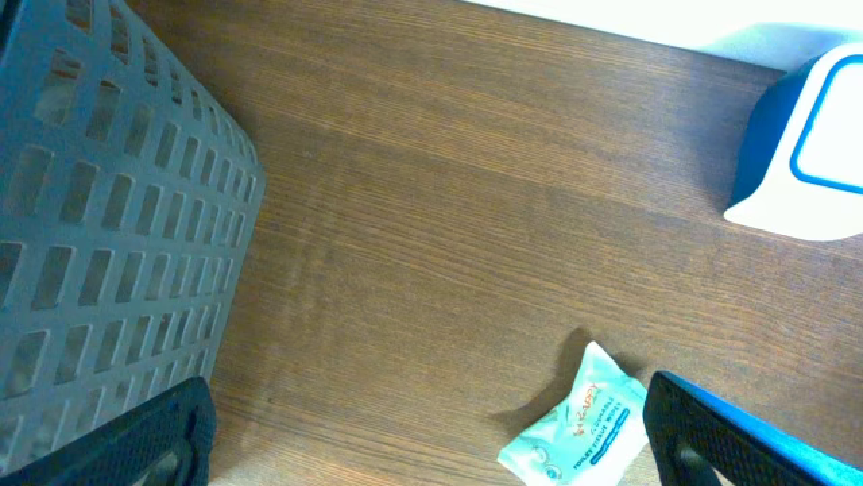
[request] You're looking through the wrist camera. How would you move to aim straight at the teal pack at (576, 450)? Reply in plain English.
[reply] Just 4.4 in to the right and 8.7 in down.
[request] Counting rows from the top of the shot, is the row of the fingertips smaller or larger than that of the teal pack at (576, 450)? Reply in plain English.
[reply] The row number is smaller for the fingertips.
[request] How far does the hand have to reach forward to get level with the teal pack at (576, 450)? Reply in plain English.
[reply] I'd say 6.5 in.
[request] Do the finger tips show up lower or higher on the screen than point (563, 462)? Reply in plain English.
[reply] The finger tips are higher in the photo.
